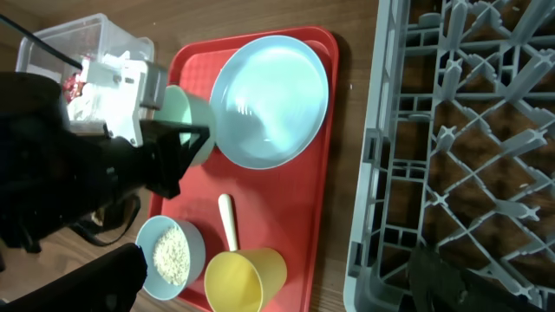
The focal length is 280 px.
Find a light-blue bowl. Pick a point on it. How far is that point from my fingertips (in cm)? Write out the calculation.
Where the fingertips would meet: pixel (274, 258), depth ≈ 9.5 cm
Light-blue bowl: pixel (160, 289), depth ≈ 42.4 cm
Ahead = object depth − fingertip depth = 42.4 − 9.5 = 32.9 cm
Right of the fingertips ≈ -17.2 cm
Down from the fingertips ≈ 16.9 cm
Distance = √(ahead² + right² + down²) = √(32.9² + (-17.2)² + 16.9²) = 40.8 cm
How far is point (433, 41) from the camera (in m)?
0.30
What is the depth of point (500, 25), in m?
0.26
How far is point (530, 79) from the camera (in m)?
0.22
